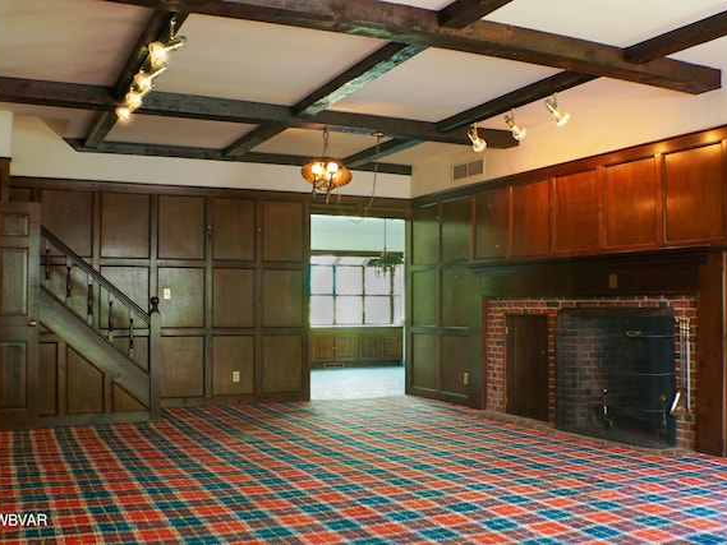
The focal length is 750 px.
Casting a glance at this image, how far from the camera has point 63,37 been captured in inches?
203

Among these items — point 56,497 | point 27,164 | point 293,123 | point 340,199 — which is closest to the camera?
point 56,497

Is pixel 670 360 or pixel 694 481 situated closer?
pixel 694 481

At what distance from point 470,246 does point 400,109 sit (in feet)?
7.84

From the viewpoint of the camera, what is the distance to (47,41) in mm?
5238

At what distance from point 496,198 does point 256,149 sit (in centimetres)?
304

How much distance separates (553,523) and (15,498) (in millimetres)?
3253

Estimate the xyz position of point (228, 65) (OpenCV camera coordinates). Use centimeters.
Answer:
(-105, -161, 580)

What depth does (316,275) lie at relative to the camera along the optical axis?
15.5 m

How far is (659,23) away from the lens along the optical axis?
4.94m

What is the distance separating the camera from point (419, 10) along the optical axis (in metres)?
4.56

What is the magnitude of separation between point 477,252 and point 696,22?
421cm

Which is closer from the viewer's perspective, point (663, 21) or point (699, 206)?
point (663, 21)

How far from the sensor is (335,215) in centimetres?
1008

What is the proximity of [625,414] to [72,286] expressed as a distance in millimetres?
5988

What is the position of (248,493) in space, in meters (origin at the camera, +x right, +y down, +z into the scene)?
(-0.74, 1.43, 4.81)

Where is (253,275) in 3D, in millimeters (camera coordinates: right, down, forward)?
(-1388, 32, 9410)

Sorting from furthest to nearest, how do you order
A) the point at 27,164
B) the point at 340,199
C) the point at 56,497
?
the point at 340,199 > the point at 27,164 > the point at 56,497

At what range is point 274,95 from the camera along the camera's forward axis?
6.60 meters

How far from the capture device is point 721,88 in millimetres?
5952

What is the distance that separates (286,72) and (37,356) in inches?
146

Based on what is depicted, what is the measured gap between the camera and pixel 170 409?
870cm
